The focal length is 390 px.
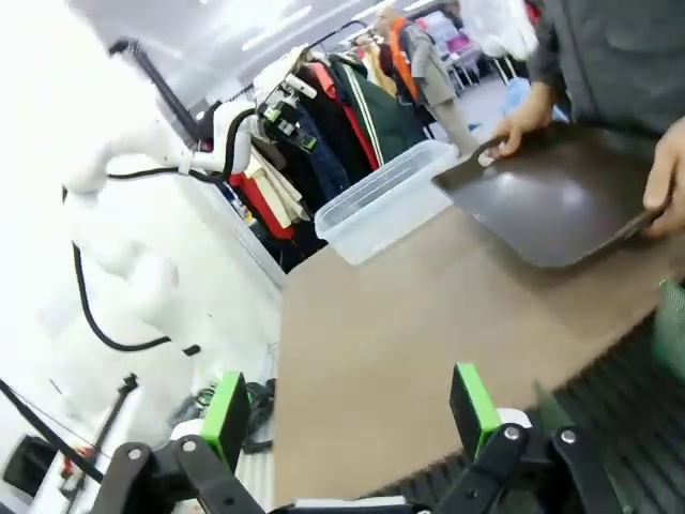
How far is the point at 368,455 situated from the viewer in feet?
1.24

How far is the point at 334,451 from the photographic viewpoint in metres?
0.41

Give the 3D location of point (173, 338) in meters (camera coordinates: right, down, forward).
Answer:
(-0.406, 0.176, 0.855)

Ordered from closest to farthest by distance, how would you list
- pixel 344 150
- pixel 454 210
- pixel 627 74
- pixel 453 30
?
pixel 627 74 < pixel 454 210 < pixel 344 150 < pixel 453 30

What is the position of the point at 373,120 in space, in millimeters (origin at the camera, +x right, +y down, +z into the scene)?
(141, -685, 1736)

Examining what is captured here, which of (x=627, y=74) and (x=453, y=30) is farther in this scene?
(x=453, y=30)

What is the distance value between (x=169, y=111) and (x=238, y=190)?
71.0cm

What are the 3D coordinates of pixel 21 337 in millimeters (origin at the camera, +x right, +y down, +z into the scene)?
(-2203, 496, 1952)

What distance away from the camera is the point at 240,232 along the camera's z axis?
7.054 ft

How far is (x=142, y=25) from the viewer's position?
2.30 metres

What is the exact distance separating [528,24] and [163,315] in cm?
209.1

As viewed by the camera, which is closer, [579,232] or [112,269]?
[579,232]

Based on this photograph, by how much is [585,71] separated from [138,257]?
963mm

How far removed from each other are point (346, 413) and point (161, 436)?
0.85m

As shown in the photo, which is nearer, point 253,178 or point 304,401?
point 304,401

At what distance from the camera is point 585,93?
48.9cm

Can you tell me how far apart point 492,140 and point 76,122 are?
77.50 inches

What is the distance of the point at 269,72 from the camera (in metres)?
1.82

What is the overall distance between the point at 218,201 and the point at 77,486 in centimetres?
165.9

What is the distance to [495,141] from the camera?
649mm

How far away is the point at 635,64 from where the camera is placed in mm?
352

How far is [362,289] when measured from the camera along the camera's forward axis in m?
0.70

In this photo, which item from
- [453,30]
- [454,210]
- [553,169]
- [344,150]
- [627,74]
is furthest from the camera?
[453,30]
